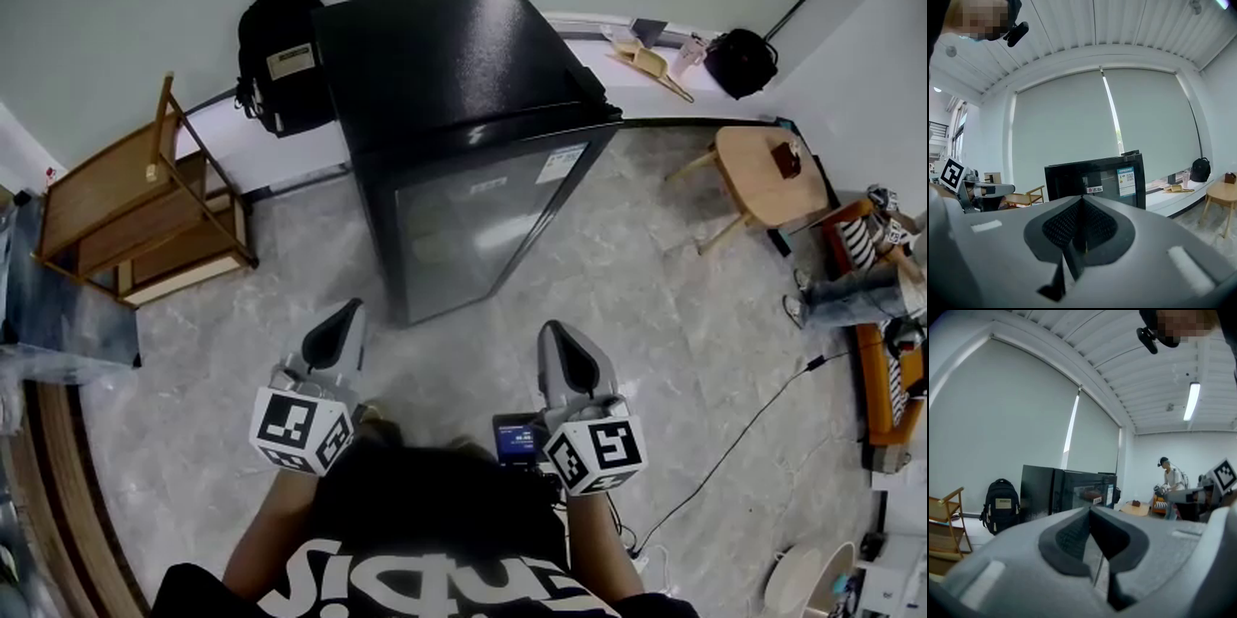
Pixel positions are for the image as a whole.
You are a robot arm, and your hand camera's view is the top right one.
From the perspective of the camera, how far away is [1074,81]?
4.203 feet

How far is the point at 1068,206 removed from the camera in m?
0.083

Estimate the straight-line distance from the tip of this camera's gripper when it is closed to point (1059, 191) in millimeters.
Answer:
249

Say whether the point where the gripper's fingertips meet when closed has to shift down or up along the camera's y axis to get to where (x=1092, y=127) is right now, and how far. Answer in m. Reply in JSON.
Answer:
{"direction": "up", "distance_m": 0.415}

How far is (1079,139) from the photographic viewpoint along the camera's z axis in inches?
47.83

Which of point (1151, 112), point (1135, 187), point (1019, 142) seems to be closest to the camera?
point (1135, 187)

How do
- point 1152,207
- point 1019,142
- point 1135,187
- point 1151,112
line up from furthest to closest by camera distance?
point 1019,142, point 1151,112, point 1152,207, point 1135,187

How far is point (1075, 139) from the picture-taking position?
1222 millimetres

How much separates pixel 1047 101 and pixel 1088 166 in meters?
1.467

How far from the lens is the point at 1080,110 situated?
1236 mm

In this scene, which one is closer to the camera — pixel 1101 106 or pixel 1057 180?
pixel 1057 180

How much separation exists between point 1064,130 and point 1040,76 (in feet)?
3.878

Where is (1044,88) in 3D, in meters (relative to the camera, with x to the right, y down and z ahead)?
(-0.691, -1.185, 1.353)

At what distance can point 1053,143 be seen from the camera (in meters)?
1.260

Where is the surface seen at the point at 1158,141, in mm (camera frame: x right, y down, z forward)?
(1080, -181, 1074)

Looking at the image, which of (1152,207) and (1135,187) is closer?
(1135,187)

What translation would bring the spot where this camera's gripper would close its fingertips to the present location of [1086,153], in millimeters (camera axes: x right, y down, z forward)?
(58, -63, 1087)

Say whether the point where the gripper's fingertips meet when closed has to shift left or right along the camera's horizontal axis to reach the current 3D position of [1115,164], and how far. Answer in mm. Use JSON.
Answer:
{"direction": "right", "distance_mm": 127}

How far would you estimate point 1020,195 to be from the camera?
1013 millimetres

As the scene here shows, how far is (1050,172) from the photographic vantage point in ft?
1.085

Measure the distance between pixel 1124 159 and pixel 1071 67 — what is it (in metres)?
1.759

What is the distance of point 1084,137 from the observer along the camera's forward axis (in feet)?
3.959

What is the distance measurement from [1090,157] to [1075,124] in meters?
0.494

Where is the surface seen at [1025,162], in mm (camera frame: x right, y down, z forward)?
(-914, 142, 1311)

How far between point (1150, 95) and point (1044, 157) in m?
1.921

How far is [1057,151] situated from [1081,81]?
1206mm
